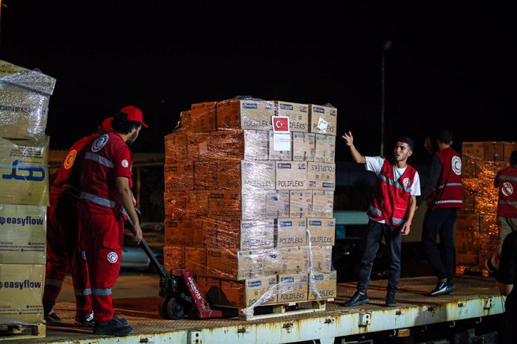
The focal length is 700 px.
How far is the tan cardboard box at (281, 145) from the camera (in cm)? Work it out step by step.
Endpoints: (280, 133), (280, 160)
Physical size: about 26.4 cm
Size in pixels = 160 - 133 = 27 px
Distance = focal length * physical size / size in pixels = 700 * 26.4 / 27 = 684.4 cm
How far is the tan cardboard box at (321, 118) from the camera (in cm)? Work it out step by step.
Endpoints: (323, 105), (323, 134)
Physical size: about 29.3 cm
Size in pixels = 134 - 105 = 29 px
Distance = focal length * physical size / size in pixels = 700 * 29.3 / 29 = 707.2 cm
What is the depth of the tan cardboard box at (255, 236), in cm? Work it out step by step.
Endpoints: (239, 235), (274, 235)
Physical size: about 32.0 cm
Size in pixels = 274 - 239 = 35 px
Distance = focal length * physical size / size in pixels = 700 * 32.0 / 35 = 640.0 cm
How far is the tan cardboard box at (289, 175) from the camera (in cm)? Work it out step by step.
Endpoints: (275, 175), (307, 175)
Physical size: about 30.9 cm
Size in pixels = 307 - 275 = 32 px
Distance = focal length * physical size / size in pixels = 700 * 30.9 / 32 = 675.9 cm
